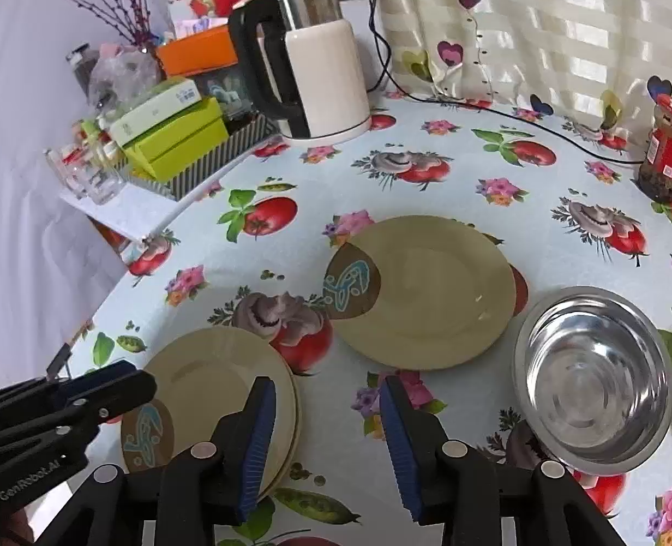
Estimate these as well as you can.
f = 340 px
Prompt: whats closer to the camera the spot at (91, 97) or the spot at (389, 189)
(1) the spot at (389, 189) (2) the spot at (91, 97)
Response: (1) the spot at (389, 189)

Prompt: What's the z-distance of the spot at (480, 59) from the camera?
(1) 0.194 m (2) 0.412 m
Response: (2) 0.412 m

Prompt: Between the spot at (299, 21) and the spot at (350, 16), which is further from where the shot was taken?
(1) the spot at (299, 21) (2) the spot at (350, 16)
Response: (2) the spot at (350, 16)

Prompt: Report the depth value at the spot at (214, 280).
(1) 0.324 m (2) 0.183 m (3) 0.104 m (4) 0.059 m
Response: (1) 0.324 m

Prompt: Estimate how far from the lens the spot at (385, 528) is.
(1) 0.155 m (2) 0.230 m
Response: (1) 0.155 m

